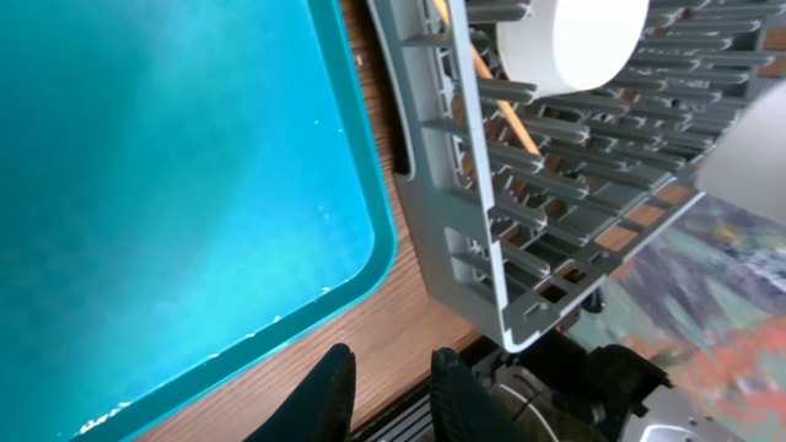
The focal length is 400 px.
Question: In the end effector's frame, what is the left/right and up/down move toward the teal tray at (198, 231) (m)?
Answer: Go 0.130m left and 0.049m down.

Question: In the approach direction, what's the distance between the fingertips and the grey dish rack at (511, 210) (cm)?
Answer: 23.0cm forward.

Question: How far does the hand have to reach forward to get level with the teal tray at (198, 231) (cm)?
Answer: Approx. 16.3cm.

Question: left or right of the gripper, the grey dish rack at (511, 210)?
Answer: Should be right.

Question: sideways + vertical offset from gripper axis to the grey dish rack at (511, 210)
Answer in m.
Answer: Move 0.097m right and 0.064m down.

